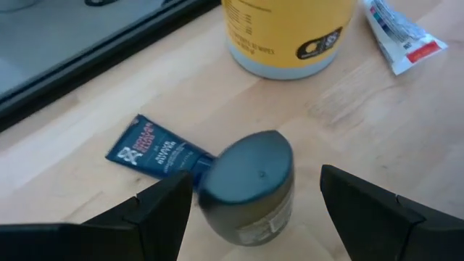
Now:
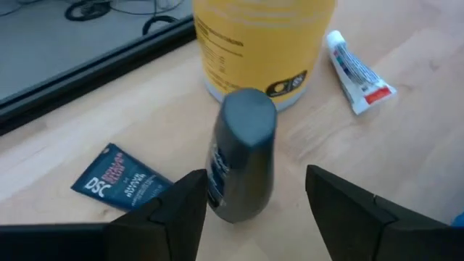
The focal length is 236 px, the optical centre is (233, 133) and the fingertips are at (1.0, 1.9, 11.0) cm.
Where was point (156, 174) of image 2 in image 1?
[186, 141]
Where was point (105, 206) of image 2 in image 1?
[138, 175]
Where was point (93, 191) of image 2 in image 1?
[125, 160]
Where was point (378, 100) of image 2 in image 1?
[423, 57]
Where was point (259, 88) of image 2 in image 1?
[289, 49]
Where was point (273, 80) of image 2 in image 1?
[305, 39]
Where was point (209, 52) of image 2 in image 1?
[235, 12]
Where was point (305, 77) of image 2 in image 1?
[339, 35]
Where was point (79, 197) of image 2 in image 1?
[113, 166]
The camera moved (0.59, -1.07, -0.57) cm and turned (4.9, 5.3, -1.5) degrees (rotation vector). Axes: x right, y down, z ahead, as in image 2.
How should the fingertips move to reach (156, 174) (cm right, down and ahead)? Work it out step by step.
Same point in image 1: (186, 141)
Lens distortion: small
With the camera's turn undone = (186, 141) rotated by (-4.9, -5.3, 1.5) degrees = (162, 160)
Disparity in y = 160 - 174 = -14 px
Pixels from centre = 160 - 133 = 27 px
Depth = (focal length · move down - pixels from centre · move ahead) / disparity = (236 · (-1.07) - 27 · (-0.57)) / (-14) = (-252.52 - (-15.39)) / (-14) = -237.13 / (-14) = 16.9 cm
Right of the camera = (x - centre x) · depth / focal length = (156 - 233) · 16.9 / 236 = -5.5 cm
Down from the camera = (y - centre y) · depth / focal length = (174 - 133) · 16.9 / 236 = 2.9 cm
From the fingertips = (right, down, depth) - fingertips = (-5.5, 2.9, 16.9) - (1.0, 1.9, 11.0) = (-6.5, 1.0, 5.9) cm
Would the fingertips close on that exact spot? no
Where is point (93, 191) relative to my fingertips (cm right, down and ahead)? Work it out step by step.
Same point in image 1: (125, 160)
Lens distortion: small, but the shift is too small to rely on once the turn is undone
Estimated depth ≈ 17.2 cm
Right of the camera ≈ -10.4 cm
Down from the camera ≈ 4.3 cm
From the fingertips = (right, down, depth) - fingertips = (-10.4, 4.3, 17.2) - (1.0, 1.9, 11.0) = (-11.4, 2.4, 6.2) cm
Would the fingertips close on that exact spot? no
